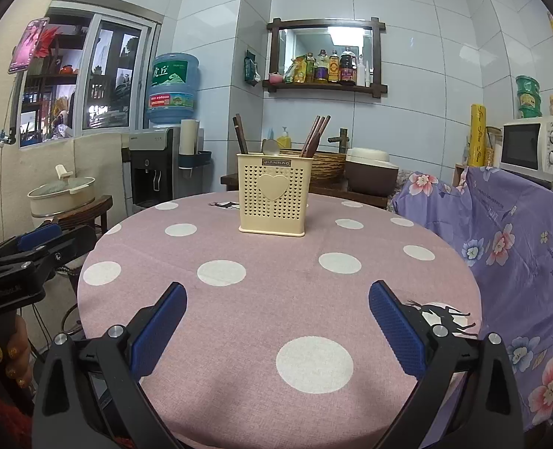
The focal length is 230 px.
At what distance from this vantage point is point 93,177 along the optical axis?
850mm

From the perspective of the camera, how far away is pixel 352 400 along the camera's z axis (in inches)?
5.47

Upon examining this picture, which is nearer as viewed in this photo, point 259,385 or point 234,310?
point 259,385

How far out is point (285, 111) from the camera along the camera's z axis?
135.4 centimetres

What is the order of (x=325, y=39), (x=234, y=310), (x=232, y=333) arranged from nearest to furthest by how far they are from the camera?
(x=232, y=333) → (x=234, y=310) → (x=325, y=39)

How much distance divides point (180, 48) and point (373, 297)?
161.3 cm

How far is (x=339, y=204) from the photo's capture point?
2.350 feet

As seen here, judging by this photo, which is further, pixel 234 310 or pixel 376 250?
pixel 376 250

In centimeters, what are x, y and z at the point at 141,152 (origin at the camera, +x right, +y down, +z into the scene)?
(-69.4, -36.4, 98.1)

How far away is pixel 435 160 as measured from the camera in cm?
111.4

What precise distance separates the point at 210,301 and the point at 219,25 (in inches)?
55.46

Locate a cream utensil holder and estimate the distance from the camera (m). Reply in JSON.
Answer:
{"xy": [273, 198], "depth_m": 0.435}

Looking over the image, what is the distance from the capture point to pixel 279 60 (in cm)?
125.2

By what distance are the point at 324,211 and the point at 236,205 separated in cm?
24.8

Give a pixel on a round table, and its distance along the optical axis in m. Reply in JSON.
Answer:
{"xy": [270, 294], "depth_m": 0.281}

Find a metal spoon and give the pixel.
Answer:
(270, 147)

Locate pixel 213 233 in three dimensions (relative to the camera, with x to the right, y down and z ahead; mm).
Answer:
(-128, 19, 450)

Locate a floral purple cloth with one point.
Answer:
(500, 238)

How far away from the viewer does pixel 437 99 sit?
979 millimetres

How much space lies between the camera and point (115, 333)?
60 millimetres

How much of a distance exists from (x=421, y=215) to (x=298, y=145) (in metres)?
0.896
